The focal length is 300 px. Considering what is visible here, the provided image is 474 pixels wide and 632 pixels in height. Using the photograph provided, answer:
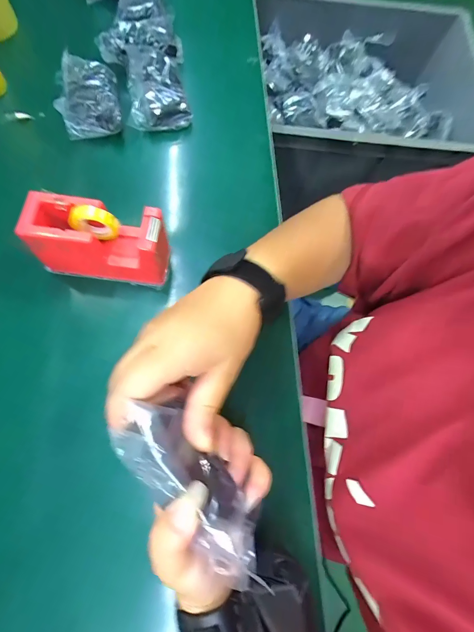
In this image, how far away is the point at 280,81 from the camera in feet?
2.17

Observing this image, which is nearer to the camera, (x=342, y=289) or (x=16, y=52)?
(x=342, y=289)

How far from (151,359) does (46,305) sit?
245 mm

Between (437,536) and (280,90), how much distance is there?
0.78 m

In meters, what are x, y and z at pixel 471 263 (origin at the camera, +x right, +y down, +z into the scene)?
(0.148, -0.033, 0.206)

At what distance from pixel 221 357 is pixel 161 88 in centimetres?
38.6

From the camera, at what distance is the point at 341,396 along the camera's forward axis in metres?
0.27

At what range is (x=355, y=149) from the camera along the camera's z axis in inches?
23.41

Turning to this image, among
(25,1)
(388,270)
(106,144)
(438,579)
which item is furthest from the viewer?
(25,1)

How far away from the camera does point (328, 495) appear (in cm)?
25.6

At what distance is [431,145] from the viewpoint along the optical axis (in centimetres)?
58.4

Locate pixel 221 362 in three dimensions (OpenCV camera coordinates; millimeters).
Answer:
(-11, 30, 192)

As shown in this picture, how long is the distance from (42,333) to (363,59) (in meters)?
0.85

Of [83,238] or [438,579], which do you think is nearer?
[438,579]

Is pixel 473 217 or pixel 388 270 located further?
pixel 388 270

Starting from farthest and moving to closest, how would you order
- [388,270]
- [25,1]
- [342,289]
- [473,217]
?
[25,1] > [342,289] > [388,270] > [473,217]

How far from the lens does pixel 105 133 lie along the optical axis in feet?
1.26

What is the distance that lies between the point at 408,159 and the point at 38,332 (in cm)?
69.5

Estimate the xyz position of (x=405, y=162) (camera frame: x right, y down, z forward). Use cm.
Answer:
(32.2, -29.4, 61.8)

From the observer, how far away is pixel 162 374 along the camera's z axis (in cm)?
17.4

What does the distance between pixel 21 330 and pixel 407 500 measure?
0.40 m

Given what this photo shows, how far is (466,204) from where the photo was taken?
19.8 cm

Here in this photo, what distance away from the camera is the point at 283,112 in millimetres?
623
